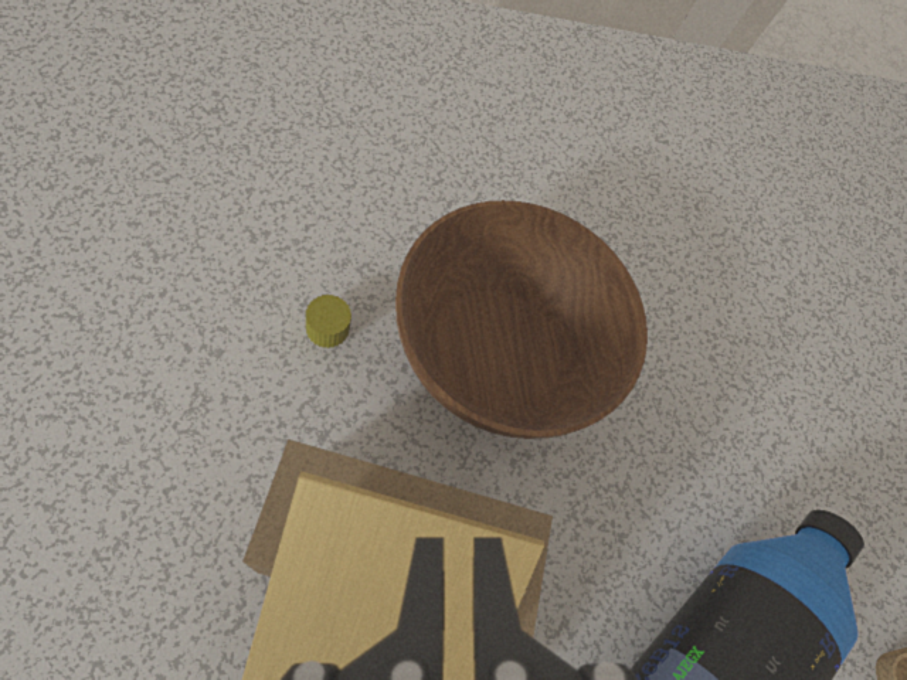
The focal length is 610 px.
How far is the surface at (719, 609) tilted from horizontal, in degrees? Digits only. 59
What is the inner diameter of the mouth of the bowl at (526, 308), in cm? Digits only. 13.5
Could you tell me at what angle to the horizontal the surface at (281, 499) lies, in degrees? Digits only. 0
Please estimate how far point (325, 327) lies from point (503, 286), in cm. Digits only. 11.9
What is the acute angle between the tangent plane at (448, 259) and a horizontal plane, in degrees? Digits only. 62
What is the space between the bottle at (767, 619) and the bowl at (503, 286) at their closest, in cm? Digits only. 9.8
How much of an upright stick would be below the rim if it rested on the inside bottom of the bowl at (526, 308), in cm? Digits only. 5.6
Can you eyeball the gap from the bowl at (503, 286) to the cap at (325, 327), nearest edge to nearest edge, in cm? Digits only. 3.1
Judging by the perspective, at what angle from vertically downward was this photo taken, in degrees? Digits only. 27
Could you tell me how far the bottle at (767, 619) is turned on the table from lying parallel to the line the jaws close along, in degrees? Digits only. 41
